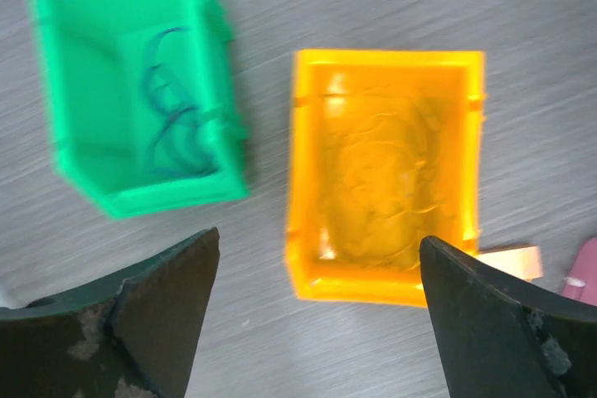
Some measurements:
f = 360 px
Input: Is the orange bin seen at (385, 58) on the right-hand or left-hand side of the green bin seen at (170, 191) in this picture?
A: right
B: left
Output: A
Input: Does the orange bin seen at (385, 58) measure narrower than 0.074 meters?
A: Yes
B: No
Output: B
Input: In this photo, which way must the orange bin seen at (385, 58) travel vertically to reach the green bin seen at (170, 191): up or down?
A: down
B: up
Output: A
